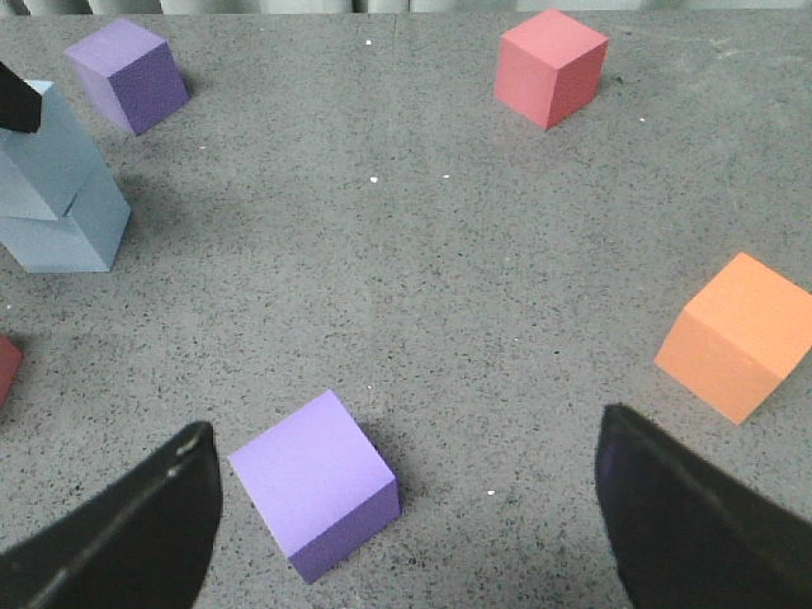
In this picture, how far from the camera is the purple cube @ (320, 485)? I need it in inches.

12 inches

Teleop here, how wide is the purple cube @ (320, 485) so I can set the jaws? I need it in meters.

0.06 meters

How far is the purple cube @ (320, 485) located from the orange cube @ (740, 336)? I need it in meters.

0.23 meters

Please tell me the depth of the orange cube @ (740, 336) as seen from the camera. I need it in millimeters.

337 millimeters

